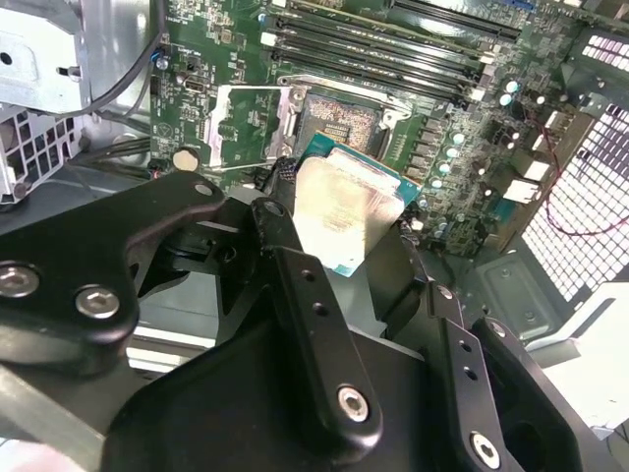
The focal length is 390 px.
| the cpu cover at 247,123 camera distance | 30.2 centimeters |
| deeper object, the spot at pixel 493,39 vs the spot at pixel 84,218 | the spot at pixel 493,39 |
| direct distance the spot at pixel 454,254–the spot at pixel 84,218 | 34.7 centimeters |
